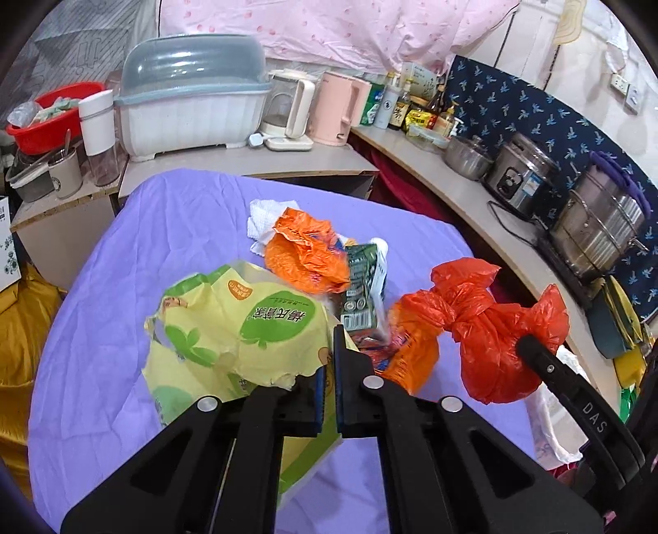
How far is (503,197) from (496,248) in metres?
0.343

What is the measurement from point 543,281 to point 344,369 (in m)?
0.642

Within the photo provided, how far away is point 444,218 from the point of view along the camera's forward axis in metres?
0.636

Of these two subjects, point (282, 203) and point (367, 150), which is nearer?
point (282, 203)

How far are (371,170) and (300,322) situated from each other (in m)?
0.679

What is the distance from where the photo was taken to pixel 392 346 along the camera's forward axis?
0.711 feet

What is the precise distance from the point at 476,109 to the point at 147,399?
1.434 m

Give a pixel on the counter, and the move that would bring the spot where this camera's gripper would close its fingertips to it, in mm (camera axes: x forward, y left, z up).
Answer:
(123, 255), offset (125, 276, 50)

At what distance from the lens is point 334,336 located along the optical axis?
0.373ft

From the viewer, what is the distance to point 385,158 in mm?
746

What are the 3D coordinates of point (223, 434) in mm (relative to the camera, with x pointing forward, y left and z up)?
(60, 33, -52)

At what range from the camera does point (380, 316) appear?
0.717 feet

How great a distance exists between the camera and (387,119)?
877 mm

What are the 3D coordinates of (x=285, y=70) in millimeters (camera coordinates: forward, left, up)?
(542, 125, 546)

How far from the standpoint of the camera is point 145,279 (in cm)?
24.7

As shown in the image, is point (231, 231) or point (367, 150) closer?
point (231, 231)

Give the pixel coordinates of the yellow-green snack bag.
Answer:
[239, 329]

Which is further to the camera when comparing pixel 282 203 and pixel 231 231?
pixel 282 203

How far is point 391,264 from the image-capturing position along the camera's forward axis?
388mm
